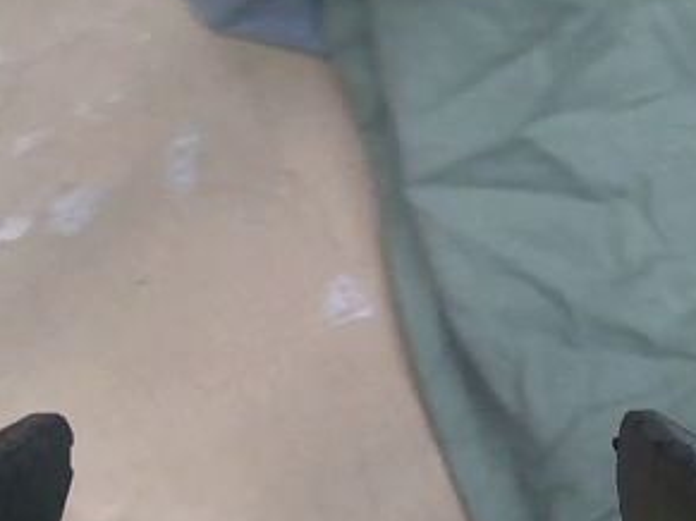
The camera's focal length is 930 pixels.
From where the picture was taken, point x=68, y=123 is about 29.0 centimetres away.
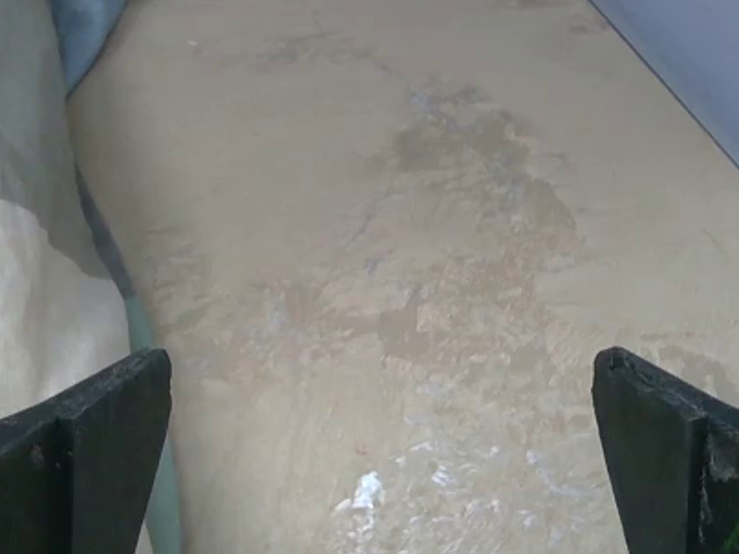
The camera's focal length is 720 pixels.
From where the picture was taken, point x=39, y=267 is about 27.2 centimetres away.
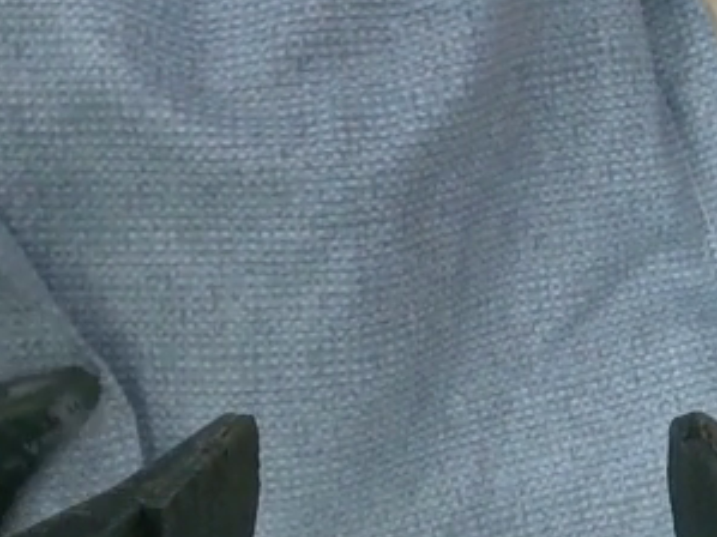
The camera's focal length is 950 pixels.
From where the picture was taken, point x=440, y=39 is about 22.4 centimetres away.
